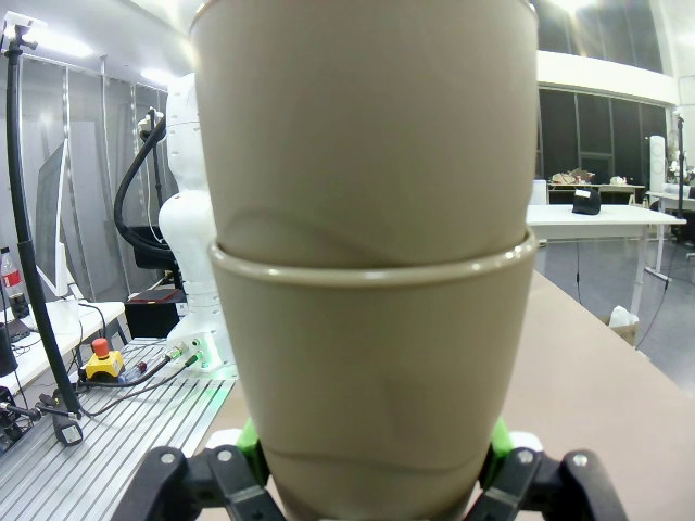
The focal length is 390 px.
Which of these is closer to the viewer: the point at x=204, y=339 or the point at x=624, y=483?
The point at x=624, y=483
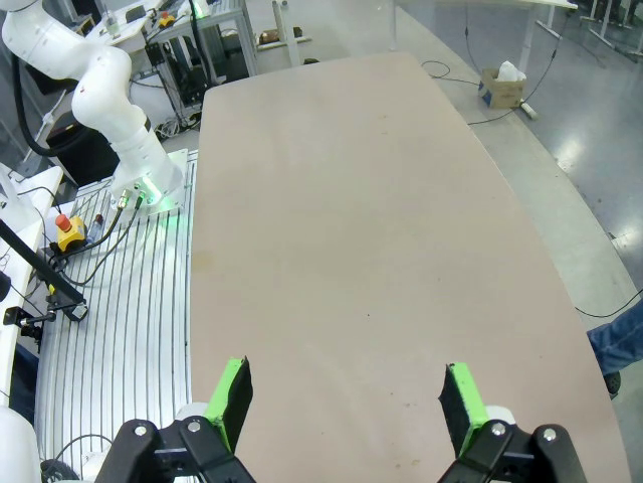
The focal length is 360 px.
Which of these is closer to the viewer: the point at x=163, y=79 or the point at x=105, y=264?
The point at x=105, y=264
